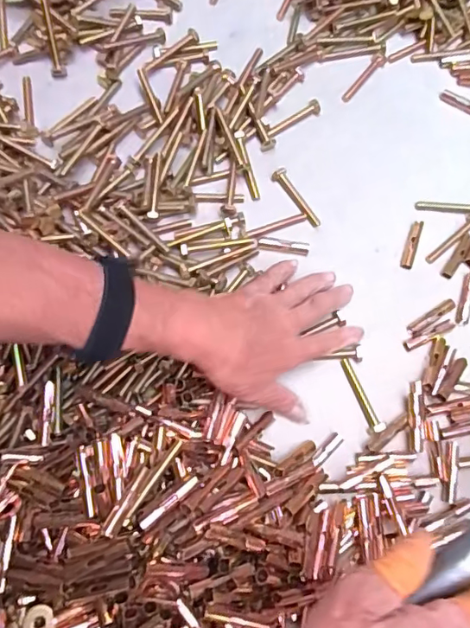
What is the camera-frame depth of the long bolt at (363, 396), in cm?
44.1
